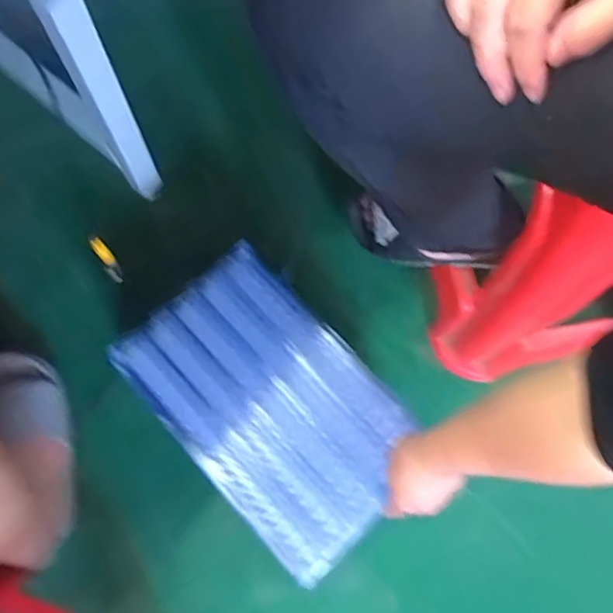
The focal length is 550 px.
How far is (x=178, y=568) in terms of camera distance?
0.751 meters

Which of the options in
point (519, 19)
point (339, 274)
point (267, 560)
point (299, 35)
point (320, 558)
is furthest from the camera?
point (339, 274)

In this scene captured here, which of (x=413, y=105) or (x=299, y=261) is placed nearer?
(x=413, y=105)

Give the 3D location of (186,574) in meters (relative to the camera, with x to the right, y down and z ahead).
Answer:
(-0.163, 0.365, 0.751)

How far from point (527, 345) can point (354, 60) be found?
1.708ft

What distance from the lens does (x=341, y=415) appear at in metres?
0.705

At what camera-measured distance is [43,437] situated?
757mm

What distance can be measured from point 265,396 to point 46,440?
31.5 cm

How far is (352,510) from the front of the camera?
0.674 meters

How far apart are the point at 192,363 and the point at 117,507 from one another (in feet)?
0.773

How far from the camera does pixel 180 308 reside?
2.364 ft

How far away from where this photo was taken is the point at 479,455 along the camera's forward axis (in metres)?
0.464

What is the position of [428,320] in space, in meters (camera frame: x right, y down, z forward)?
(0.199, 0.023, 0.897)

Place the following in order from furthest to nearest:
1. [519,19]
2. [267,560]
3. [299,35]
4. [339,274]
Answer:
[339,274]
[267,560]
[299,35]
[519,19]

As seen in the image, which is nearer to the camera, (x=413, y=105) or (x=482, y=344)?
(x=413, y=105)

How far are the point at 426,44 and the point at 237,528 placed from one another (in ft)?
2.216

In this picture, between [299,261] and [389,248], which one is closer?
[389,248]

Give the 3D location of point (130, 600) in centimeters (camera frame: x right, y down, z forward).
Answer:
(-22.7, 38.1, 71.3)

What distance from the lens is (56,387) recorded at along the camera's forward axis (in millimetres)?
782

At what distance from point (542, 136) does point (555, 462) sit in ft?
0.765

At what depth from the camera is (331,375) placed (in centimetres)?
72.3

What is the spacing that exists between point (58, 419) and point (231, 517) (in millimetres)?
282

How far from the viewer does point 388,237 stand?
808mm
